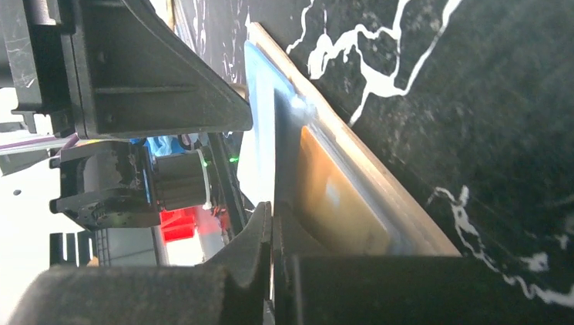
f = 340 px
lens-to-card holder @ (x=395, y=206) distance (cm) = 10
Euclidean distance pixel (x=521, y=250) to pixel (x=20, y=44) (cm) = 18
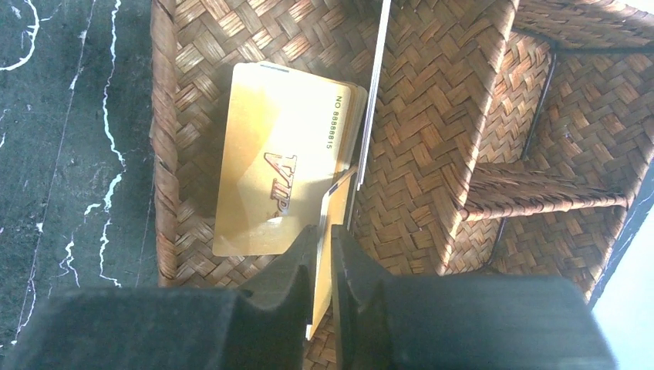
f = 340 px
lens-to-pixel (x=321, y=67) distance (cm) = 17
Euclidean distance pixel (x=182, y=42) to the gold VIP card @ (x=278, y=162) (cm) = 6
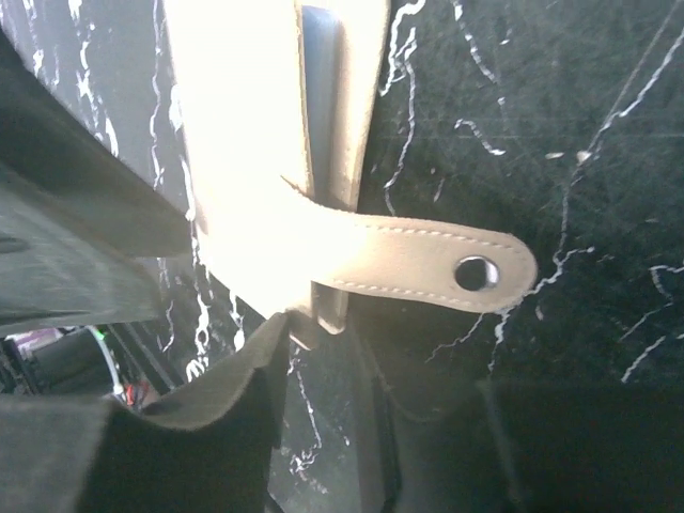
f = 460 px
lens-to-pixel (x=413, y=84) distance (cm) = 11
Euclidean distance the card holder @ (x=244, y=159) to pixel (x=518, y=218) (cm) = 8
